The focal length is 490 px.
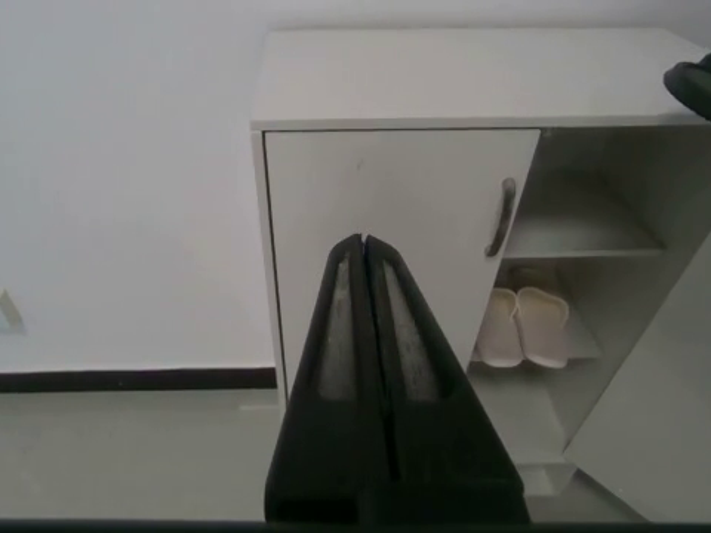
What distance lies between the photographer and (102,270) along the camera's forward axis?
34.42 inches

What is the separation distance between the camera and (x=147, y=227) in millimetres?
820

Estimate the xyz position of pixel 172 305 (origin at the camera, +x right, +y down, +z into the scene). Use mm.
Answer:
(-367, 78, 947)

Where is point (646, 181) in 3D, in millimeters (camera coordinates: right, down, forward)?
(401, -118, 700)

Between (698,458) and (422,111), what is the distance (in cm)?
65.5

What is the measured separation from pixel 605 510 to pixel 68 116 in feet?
3.889

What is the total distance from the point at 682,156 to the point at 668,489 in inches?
20.05

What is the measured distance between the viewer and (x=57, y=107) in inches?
26.68

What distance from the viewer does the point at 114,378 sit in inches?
41.88

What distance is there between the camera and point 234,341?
103.1 centimetres

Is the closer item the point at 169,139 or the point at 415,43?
the point at 415,43

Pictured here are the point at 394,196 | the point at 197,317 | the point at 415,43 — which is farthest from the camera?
the point at 197,317

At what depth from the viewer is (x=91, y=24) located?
24.26 inches

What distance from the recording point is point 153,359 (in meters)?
1.046

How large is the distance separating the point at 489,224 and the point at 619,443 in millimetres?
520

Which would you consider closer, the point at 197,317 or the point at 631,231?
the point at 631,231

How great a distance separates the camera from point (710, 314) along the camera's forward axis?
61.6 cm

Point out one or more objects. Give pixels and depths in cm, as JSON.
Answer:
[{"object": "metal handle", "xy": [502, 218], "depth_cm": 50.2}, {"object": "shelf", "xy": [585, 236], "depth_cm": 68.1}]
